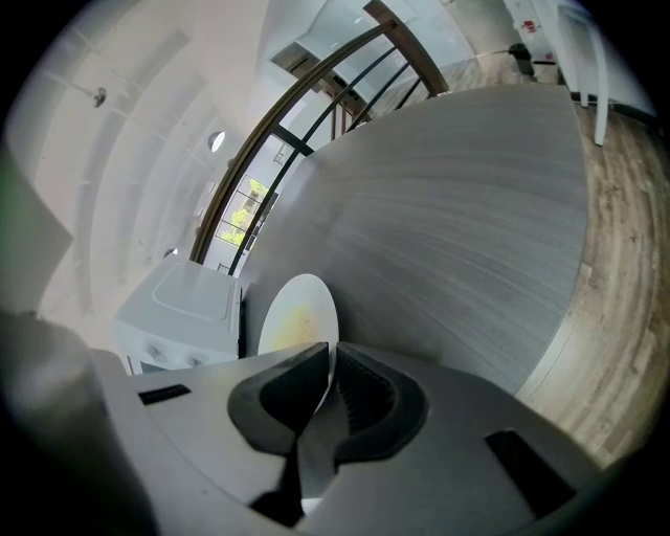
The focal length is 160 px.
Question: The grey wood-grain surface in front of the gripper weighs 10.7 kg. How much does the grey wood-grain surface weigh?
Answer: 10.7 kg

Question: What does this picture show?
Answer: A wide-angle view from a gripper whose black fingertips are at the edge of a white, yellow-stained oval object, with a grey wood-grain surface beyond it.

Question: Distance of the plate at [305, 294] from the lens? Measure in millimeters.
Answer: Looks like 163 mm.

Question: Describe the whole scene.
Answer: A gripper with two black fingertips is in the foreground, beside a white oval object with a yellowish patch. Behind it are a grey wood-grain surface, a white box-like object on the left and a curved-looking railing with dark bars. The room has white walls, a wood-look floor and a window with greenery outside.

